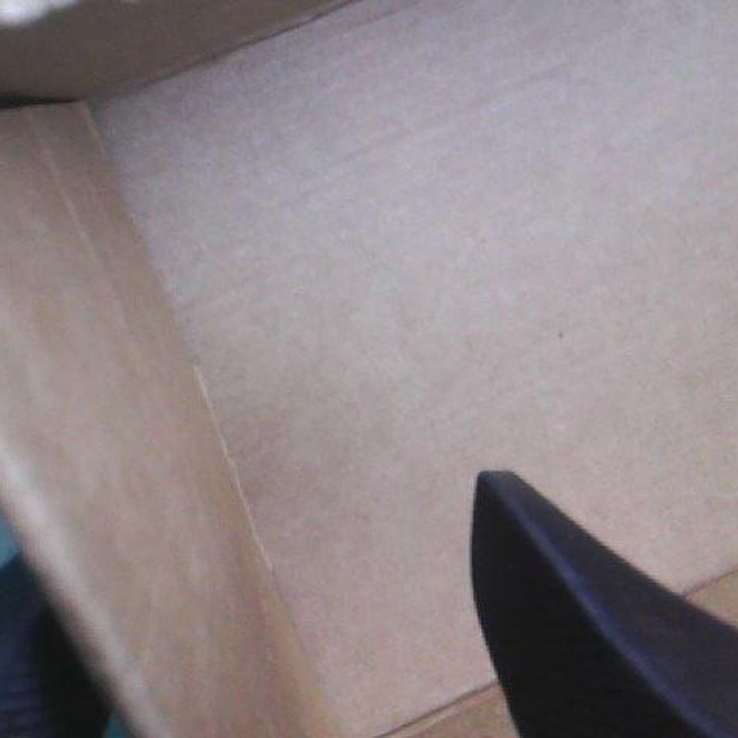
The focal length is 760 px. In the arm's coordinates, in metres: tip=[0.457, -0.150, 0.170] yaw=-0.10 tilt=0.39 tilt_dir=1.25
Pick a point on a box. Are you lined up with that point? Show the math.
Box: at (236, 275)
Spot straight below the gripper: (275, 457)
Offset right in the picture ≈ -0.009 m
Offset up in the picture ≈ 0.048 m
Picture right, in the arm's axes = (cos(yaw), sin(yaw)) = (cos(-0.10), sin(-0.10)) = (0.995, -0.100)
Picture up, in the arm's axes = (-sin(yaw), cos(yaw)) = (0.100, 0.995)
Move = offset right × picture right + offset up × picture up = -0.009 × (0.995, -0.100) + 0.048 × (0.100, 0.995) = (-0.004, 0.049) m
New position = tip + move = (0.457, -0.150) + (-0.004, 0.049) = (0.453, -0.101) m
Length of the move = √((-0.004)² + 0.049²) = 0.049 m
Lined up (within 0.02 m)? 0.049 ≥ 0.02, so no
